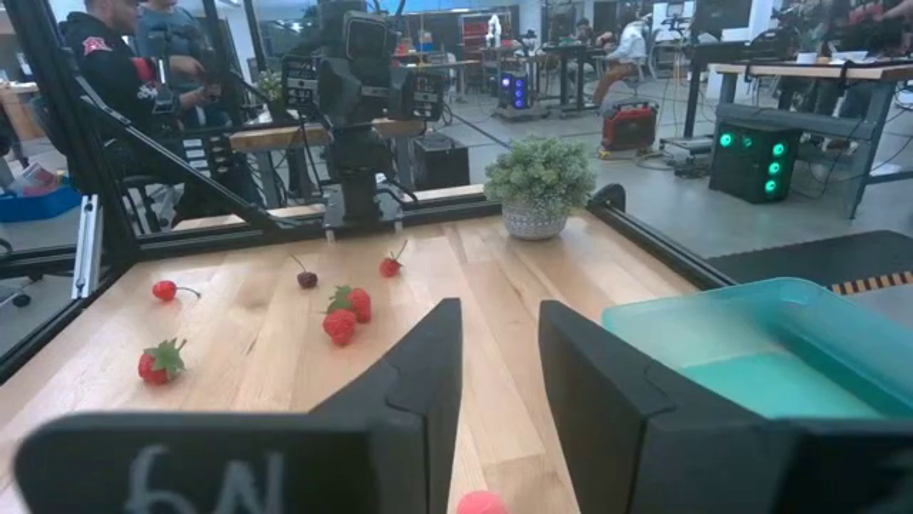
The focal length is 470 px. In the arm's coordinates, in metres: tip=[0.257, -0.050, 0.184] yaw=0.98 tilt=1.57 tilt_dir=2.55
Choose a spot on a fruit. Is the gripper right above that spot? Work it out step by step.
Fruit: pixel (160, 359)
Where the gripper would land: below the image
Gap right in the image ≈ -0.287 m
Gap up in the image ≈ 0.256 m
Image right, in the arm's axes = (cos(yaw), sin(yaw)) = (cos(0.98), sin(0.98)) = (0.557, 0.830)
Image up, in the arm's axes = (-sin(yaw), cos(yaw)) = (-0.830, 0.557)
Move = gap right · image right + gap up · image up = -0.287 · (0.557, 0.830) + 0.256 · (-0.830, 0.557) = (-0.372, -0.096) m
Goal = tip + move = (0.257, -0.050) + (-0.372, -0.096) = (-0.115, -0.146) m
Distance to move = √((-0.372)² + (-0.096)²) = 0.384 m
Lined up (within 0.02 m)? 0.384 ≥ 0.02, so no
